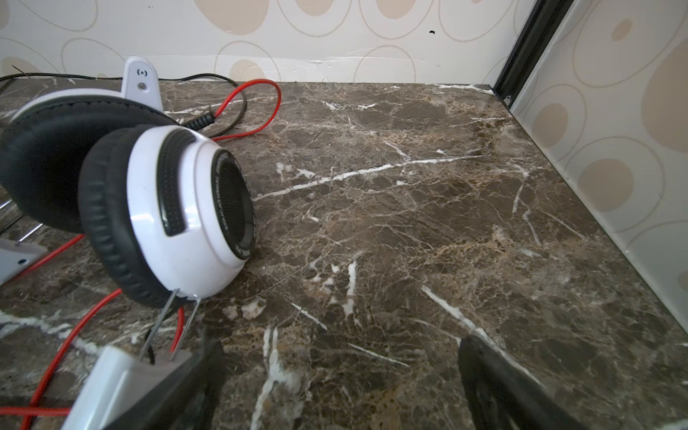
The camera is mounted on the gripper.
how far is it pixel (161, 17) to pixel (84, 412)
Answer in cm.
43.1 cm.
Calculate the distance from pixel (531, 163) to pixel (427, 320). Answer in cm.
21.7 cm.
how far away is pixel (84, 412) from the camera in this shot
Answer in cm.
9.0 cm.
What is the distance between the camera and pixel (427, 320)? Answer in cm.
16.7 cm.
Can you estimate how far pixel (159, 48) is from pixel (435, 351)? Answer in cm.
49.8 cm.
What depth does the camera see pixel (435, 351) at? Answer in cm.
15.6 cm.
